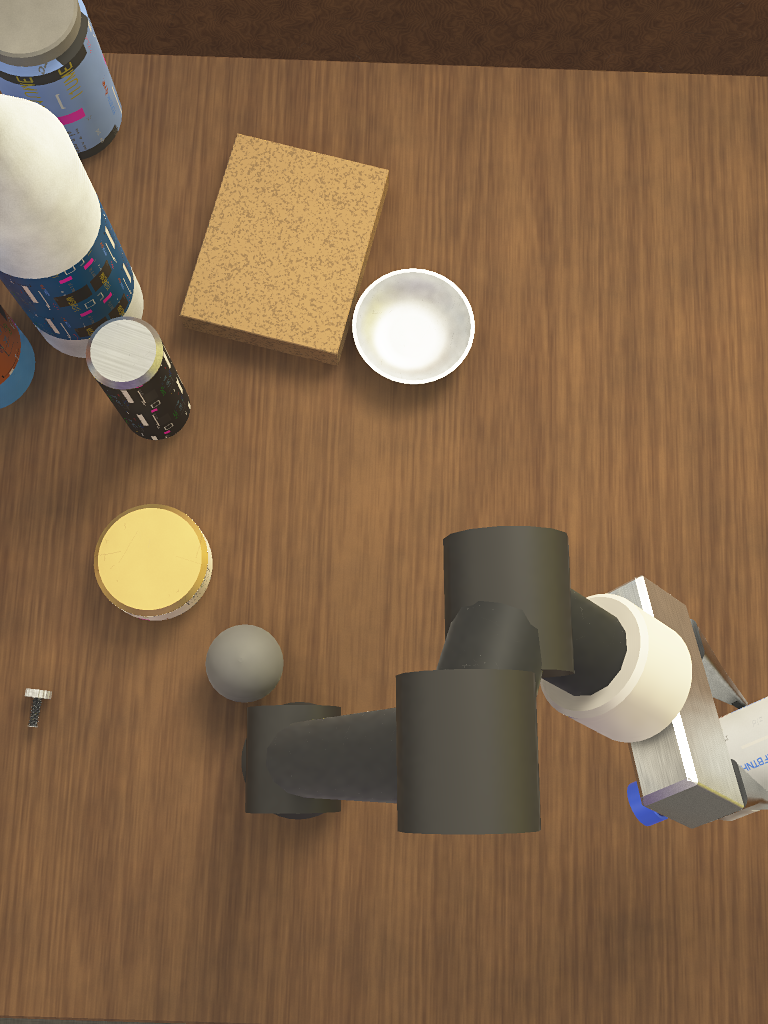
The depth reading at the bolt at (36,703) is 87.0cm.
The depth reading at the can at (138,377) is 79.8cm.
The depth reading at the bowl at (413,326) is 94.6cm.
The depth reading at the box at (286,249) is 93.4cm.
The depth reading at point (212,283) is 92.7cm.
